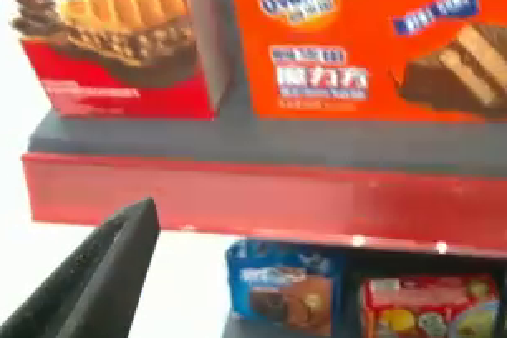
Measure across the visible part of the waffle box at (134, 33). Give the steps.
True span: about 9.7 cm
Edges: (17, 33), (217, 33)
Apparent span = 217 - 17 = 200 px
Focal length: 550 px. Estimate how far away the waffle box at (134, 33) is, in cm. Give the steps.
Distance = focal length * true span / apparent span = 550 * 9.7 / 200 = 26.7 cm
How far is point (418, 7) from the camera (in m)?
0.24
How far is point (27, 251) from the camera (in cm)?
142.0
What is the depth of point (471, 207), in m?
0.27
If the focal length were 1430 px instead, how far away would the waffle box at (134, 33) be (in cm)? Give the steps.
Distance = focal length * true span / apparent span = 1430 * 9.7 / 200 = 69.4 cm
